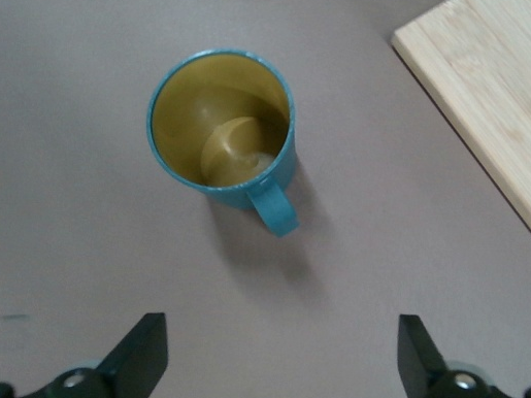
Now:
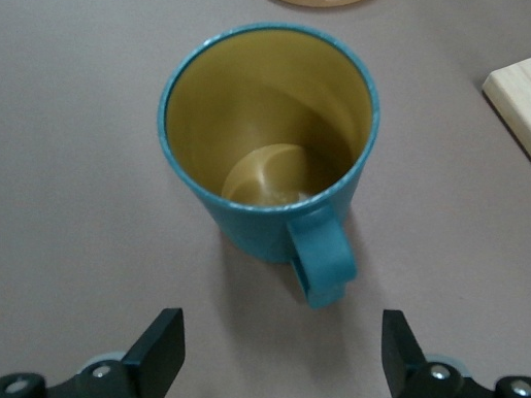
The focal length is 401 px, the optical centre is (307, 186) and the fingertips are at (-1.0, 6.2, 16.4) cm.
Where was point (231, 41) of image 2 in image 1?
[186, 67]
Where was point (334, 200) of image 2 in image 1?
[275, 171]
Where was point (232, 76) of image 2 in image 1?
[191, 87]
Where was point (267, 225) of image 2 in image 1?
[234, 193]
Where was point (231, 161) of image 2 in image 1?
[203, 139]
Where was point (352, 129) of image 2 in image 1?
[284, 108]
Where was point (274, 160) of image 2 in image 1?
[235, 132]
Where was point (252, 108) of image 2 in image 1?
[211, 101]
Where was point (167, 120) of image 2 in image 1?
[154, 137]
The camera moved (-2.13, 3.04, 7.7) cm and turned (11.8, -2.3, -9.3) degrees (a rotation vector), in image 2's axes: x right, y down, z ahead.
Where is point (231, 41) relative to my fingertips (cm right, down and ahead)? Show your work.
In image 1: (186, 67)
Lens distortion: small
Without the rotation = (186, 67) rotated by (-11.8, 2.3, 9.3) degrees = (221, 138)
Disparity in y = 138 − 41 = 97 px
Pixels from centre = 138 − 186 = -48 px
Depth = (focal length × move down − pixels from centre × move ahead) ÷ disparity = (401 × 3.04 − (-48) × 7.7) ÷ 97 = (1219.04 − (-369.6)) ÷ 97 = 1588.64 ÷ 97 = 16.4 cm
Right of the camera = (x − centre x) × depth ÷ focal length = (231 − 307) × 16.4 ÷ 401 = -3.1 cm
Down from the camera = (y − centre y) × depth ÷ focal length = (41 − 186) × 16.4 ÷ 401 = -5.9 cm
From the fingertips = (right, down, depth) − fingertips = (-3.1, -5.9, 16.4) − (-1.0, 6.2, 16.4) = (-2.1, -12.1, 0.0) cm
Between the fingers? no
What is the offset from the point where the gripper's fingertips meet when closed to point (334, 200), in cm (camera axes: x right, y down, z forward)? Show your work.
In image 1: (275, 171)
Lens distortion: small
Without the rotation = (275, 171) rotated by (-11.8, 2.3, 9.3) degrees = (287, 250)
Disparity in y = 250 − 200 = 50 px
Pixels from centre = 250 − 186 = 64 px
Depth = (focal length × move down − pixels from centre × move ahead) ÷ disparity = (401 × 3.04 − 64 × 7.7) ÷ 50 = (1219.04 − 492.8) ÷ 50 = 726.24 ÷ 50 = 14.5 cm
Right of the camera = (x − centre x) × depth ÷ focal length = (334 − 307) × 14.5 ÷ 401 = 1.0 cm
Down from the camera = (y − centre y) × depth ÷ focal length = (200 − 186) × 14.5 ÷ 401 = 0.5 cm
From the fingertips = (right, down, depth) − fingertips = (1.0, 0.5, 14.5) − (-1.0, 6.2, 16.4) = (2.0, -5.7, -1.9) cm
Between the fingers? no
